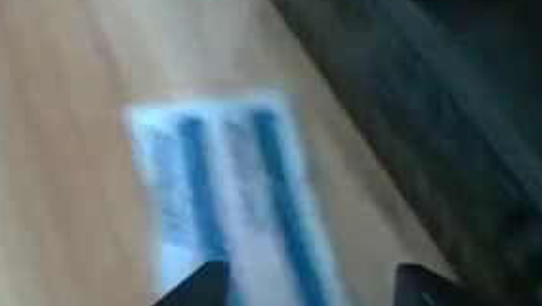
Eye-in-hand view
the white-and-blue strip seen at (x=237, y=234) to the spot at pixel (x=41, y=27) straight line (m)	0.070
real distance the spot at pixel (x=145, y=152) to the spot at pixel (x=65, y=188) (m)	0.018
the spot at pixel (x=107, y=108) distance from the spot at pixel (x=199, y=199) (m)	0.031
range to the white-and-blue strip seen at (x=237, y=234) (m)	0.122
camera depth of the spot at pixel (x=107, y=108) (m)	0.136
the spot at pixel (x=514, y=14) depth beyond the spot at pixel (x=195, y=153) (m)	0.028
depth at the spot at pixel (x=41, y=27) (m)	0.146
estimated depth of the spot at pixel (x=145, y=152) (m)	0.130
